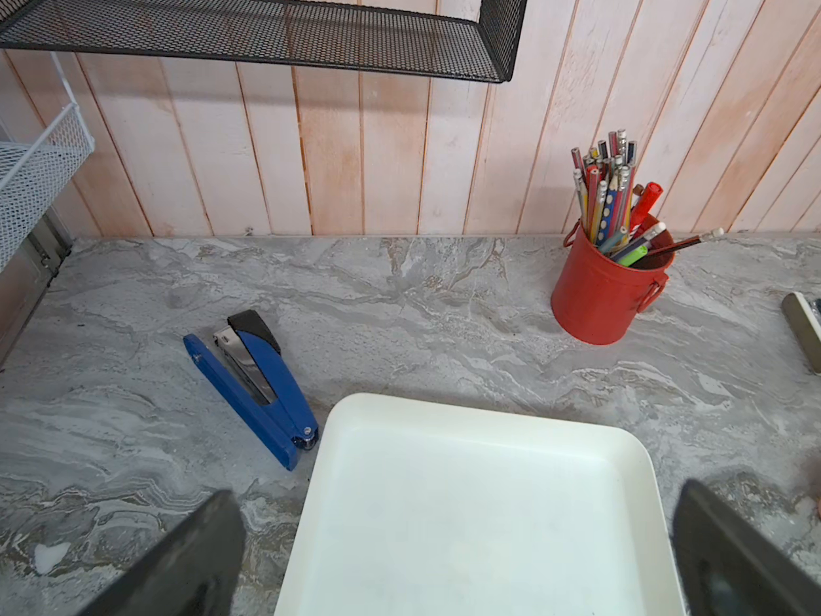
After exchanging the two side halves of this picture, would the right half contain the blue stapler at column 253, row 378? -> Yes
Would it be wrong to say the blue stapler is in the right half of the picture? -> Yes
